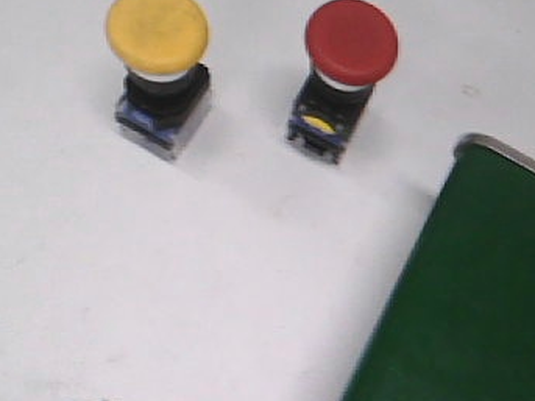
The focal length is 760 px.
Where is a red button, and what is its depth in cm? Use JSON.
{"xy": [353, 46], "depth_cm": 30.5}
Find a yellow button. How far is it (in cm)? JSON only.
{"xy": [155, 25], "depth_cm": 29.2}
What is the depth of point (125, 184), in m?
0.35
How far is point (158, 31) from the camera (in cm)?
29.2
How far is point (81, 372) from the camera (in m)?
0.32
